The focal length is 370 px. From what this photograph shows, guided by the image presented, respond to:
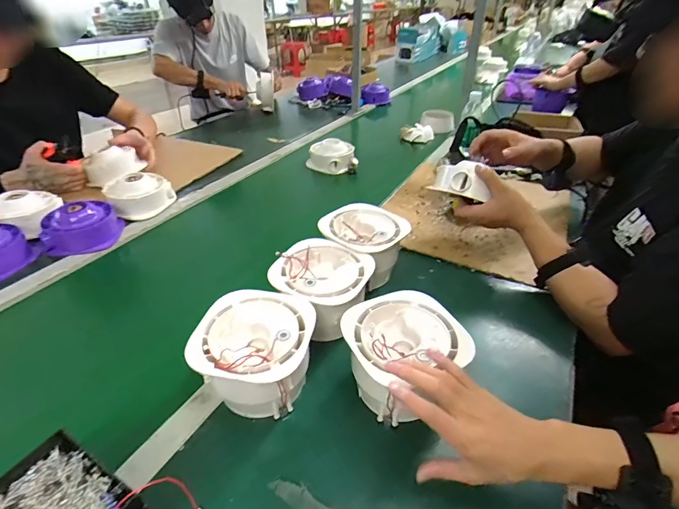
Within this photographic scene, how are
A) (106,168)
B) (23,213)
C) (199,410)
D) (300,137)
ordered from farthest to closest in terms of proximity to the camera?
(300,137) > (106,168) > (23,213) > (199,410)

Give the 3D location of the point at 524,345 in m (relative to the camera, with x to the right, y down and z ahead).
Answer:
(0.281, 0.139, 0.568)

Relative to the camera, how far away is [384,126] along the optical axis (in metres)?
1.905

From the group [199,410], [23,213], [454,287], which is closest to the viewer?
[199,410]

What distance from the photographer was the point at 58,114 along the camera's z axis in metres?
1.165

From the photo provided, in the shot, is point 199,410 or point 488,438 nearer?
point 488,438

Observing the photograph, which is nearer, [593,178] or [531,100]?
[593,178]

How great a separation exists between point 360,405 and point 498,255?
44.3 centimetres

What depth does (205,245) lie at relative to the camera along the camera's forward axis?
1104 millimetres

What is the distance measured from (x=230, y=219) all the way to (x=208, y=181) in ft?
0.434

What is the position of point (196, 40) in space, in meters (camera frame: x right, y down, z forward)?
(-0.642, -0.964, 1.683)

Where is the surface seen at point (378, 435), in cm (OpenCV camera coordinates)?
(4.6, 21.8, 45.2)

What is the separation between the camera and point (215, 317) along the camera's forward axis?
1.576 feet

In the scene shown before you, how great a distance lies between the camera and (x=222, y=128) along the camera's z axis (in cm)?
158.8

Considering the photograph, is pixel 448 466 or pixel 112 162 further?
pixel 112 162

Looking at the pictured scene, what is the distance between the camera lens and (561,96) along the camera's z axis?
6.461ft

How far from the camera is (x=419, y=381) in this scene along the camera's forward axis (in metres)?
0.366

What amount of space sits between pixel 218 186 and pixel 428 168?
61.4 cm

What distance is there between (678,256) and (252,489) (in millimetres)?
763

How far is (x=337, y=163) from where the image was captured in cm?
110.6

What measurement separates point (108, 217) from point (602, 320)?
91.1 centimetres

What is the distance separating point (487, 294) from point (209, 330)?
0.475 meters

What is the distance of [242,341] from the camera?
1.556 feet
